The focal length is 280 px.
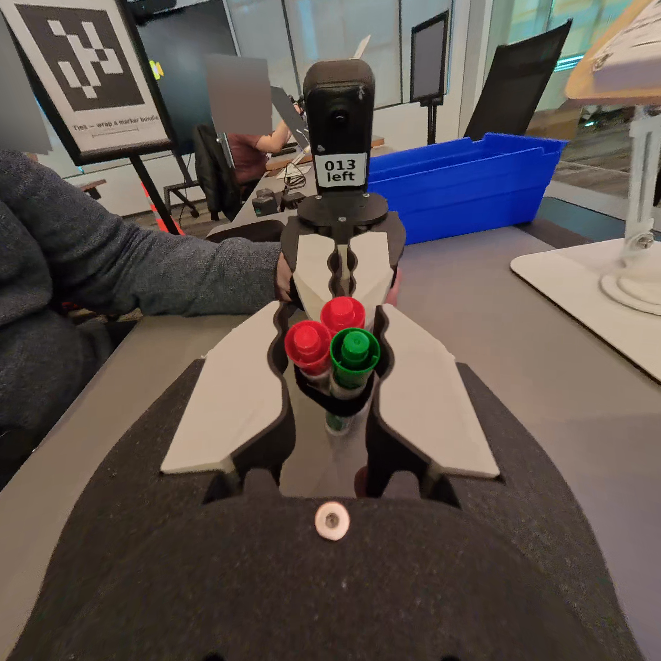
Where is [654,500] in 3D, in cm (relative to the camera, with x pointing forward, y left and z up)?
(14.5, -16.9, -8.9)

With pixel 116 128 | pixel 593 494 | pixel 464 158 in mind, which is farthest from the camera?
pixel 116 128

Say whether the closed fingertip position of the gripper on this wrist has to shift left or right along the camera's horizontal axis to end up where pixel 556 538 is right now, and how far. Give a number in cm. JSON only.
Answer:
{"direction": "right", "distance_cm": 4.1}

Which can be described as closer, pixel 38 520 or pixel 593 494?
pixel 593 494

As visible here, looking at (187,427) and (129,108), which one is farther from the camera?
(129,108)

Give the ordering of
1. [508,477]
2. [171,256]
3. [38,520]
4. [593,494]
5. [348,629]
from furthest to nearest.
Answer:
[171,256], [38,520], [593,494], [508,477], [348,629]

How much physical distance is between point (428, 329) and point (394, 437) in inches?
9.00

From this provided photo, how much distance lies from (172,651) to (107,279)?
0.420 m

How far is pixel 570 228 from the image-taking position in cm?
39.1

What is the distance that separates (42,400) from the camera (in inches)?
10.13

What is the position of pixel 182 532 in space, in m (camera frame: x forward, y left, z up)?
(0.047, 0.025, -0.034)

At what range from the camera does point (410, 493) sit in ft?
0.185

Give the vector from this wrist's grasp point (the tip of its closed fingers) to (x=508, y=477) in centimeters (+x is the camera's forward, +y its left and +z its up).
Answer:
(-8.2, -3.8, -4.3)

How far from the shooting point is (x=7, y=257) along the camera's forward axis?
254 mm

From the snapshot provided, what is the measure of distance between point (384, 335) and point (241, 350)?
5.1cm

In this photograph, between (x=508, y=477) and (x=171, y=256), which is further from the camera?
(x=171, y=256)

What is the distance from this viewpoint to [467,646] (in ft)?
0.122

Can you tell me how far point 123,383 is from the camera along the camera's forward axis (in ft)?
0.966

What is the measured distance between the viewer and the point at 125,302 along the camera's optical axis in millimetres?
375

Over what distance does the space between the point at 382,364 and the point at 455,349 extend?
6.98 inches

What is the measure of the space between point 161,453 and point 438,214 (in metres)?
0.445

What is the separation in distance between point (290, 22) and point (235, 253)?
526.3 centimetres

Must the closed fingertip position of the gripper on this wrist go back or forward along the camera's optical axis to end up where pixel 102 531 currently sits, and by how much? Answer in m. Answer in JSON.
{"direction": "back", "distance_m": 0.092}

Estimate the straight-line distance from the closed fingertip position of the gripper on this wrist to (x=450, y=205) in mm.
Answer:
352

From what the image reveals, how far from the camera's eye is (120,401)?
27.3cm

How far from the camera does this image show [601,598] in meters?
0.044

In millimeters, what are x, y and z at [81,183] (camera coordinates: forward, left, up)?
(3930, 3535, 2081)
